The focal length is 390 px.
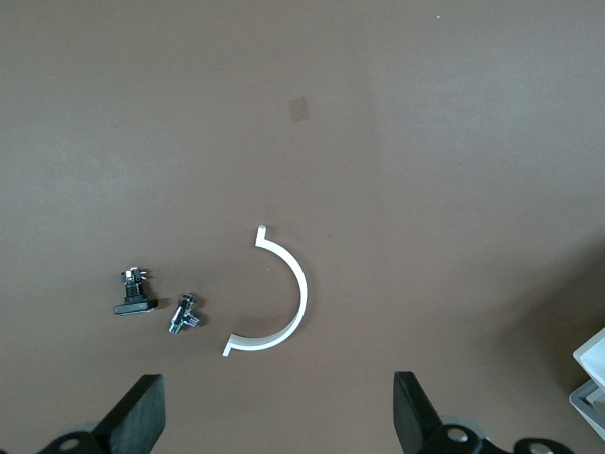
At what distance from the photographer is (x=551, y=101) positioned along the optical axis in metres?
0.508

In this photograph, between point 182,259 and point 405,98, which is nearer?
point 405,98

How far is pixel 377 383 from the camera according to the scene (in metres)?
0.574

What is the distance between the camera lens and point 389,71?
20.24 inches

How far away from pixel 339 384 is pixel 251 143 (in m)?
0.374

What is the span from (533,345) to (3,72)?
841 millimetres

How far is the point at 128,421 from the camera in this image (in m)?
0.119

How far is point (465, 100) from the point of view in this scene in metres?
0.514

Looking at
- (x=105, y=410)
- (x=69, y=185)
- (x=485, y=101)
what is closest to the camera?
(x=485, y=101)

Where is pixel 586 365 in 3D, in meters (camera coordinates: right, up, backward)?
(0.303, -0.148, -0.405)

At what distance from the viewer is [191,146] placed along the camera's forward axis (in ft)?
1.774

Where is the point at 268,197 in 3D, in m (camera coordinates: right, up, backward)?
(-0.047, 0.040, -0.545)

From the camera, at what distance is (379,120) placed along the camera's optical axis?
0.523 m

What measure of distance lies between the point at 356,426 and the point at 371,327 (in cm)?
16.2

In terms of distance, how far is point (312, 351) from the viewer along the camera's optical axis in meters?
0.572

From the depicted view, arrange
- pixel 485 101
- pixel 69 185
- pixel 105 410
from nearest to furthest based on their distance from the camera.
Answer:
pixel 485 101 → pixel 69 185 → pixel 105 410

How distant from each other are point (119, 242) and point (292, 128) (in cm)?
29.9

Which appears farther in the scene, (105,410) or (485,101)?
(105,410)

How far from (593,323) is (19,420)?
2.911 ft

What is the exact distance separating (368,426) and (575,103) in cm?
54.0

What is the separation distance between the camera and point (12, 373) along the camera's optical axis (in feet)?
1.975

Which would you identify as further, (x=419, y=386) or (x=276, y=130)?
(x=276, y=130)

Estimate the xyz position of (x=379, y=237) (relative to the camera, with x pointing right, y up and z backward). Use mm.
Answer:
(108, -14, -544)
